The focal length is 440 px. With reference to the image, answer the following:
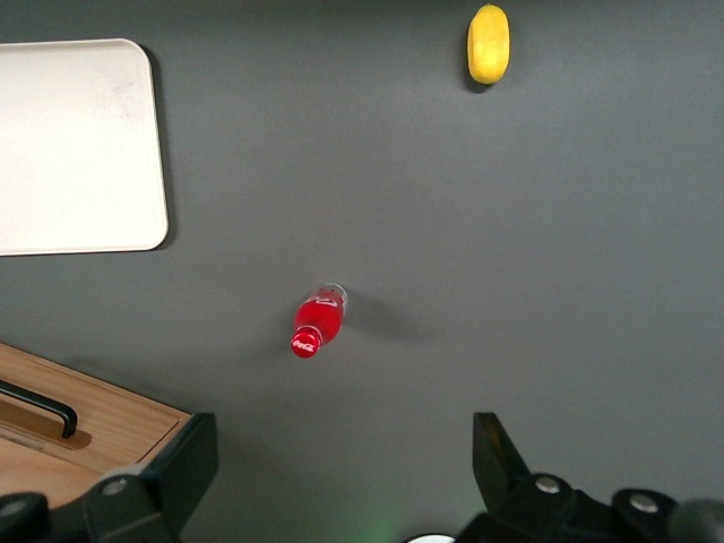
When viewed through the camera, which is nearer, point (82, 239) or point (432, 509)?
point (82, 239)

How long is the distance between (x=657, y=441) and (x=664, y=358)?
0.13m

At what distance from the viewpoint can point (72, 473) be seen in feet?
1.54

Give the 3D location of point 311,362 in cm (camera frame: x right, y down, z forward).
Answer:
(-7.9, 12.9, 62.2)

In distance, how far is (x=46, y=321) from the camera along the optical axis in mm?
620

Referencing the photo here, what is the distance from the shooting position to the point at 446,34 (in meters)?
0.54

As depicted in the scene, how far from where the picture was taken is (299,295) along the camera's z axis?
608mm

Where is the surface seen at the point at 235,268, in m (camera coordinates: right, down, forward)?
(-0.182, -0.005, 0.606)

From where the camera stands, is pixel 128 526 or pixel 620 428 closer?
pixel 128 526

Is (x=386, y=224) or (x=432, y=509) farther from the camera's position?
(x=432, y=509)

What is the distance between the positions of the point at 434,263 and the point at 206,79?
1.266 ft

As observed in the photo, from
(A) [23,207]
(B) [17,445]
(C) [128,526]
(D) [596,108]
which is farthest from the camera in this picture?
(A) [23,207]

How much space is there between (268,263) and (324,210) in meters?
0.11

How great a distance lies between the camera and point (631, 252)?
582mm

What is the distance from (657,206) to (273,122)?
0.52 m

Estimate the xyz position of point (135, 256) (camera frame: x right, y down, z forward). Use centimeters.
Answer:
(-32.3, -2.2, 60.4)

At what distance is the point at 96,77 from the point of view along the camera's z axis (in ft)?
1.86

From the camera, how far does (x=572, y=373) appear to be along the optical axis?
617mm

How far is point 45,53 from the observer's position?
0.56 meters

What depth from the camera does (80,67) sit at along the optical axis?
565 mm

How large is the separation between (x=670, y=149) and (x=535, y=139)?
0.567ft

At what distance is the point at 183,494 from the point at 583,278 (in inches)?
23.13

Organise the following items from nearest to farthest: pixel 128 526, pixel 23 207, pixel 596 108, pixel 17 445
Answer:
pixel 128 526 < pixel 17 445 < pixel 596 108 < pixel 23 207
